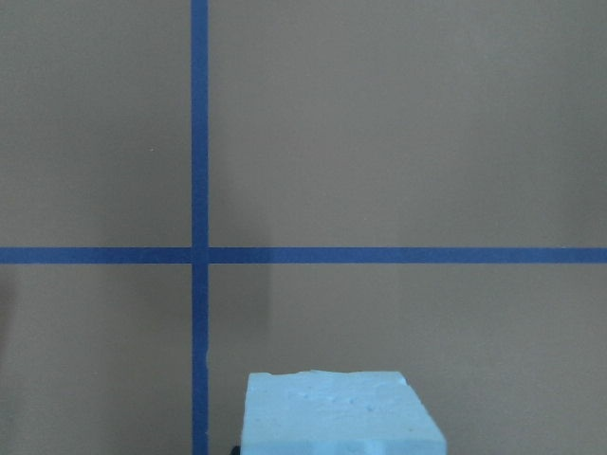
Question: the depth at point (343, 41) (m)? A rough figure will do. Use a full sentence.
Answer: From the lens, point (343, 41) is about 0.27 meters away.

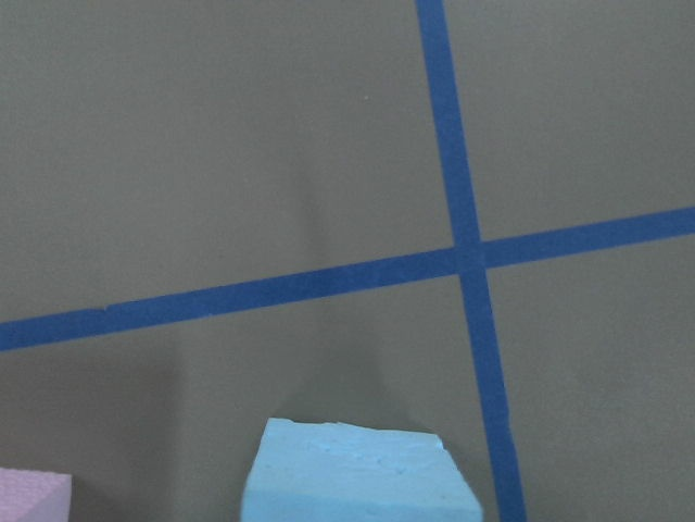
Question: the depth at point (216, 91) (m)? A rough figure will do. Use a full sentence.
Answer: From the lens, point (216, 91) is about 0.18 meters away.

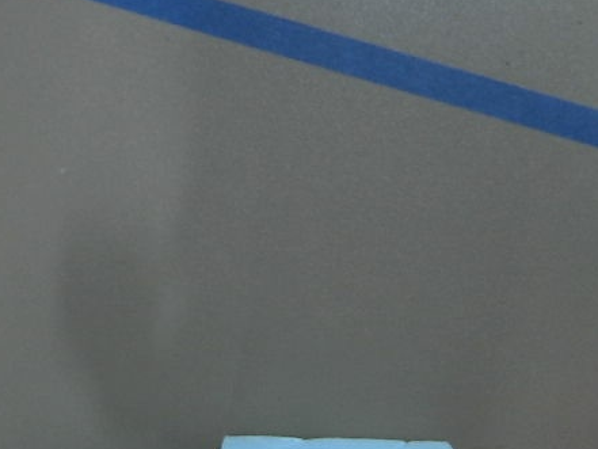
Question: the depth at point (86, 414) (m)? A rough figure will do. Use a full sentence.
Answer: From the lens, point (86, 414) is about 0.18 meters away.

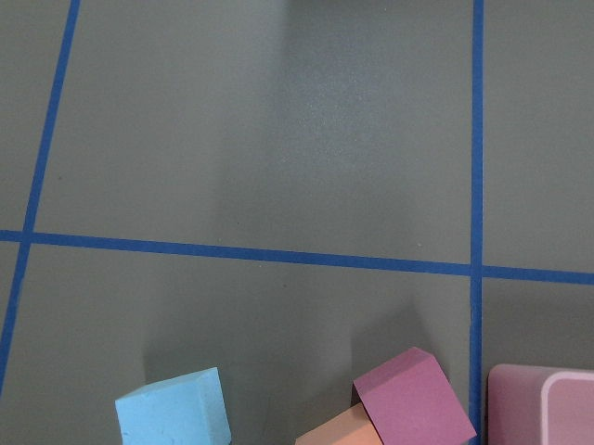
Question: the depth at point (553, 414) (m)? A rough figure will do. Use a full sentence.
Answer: From the lens, point (553, 414) is about 0.35 meters away.

